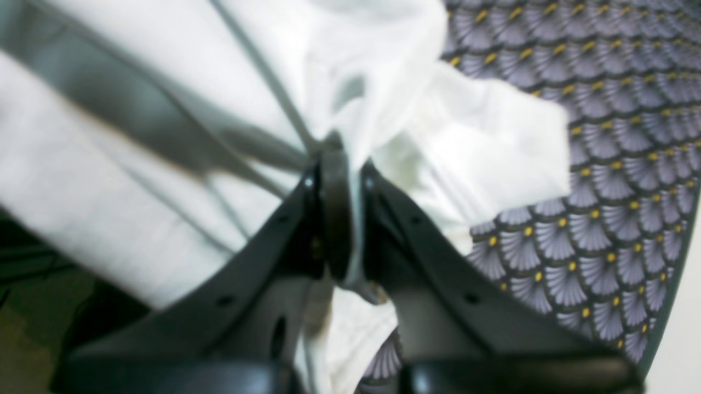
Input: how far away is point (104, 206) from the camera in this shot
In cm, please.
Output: 12.5 cm
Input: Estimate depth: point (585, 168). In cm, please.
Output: 20.0 cm
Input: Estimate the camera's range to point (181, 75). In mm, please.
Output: 123 mm
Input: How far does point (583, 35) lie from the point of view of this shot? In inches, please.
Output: 8.2 in
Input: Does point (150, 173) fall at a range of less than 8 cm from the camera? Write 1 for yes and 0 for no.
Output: 0
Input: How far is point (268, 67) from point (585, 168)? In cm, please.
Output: 20.9 cm
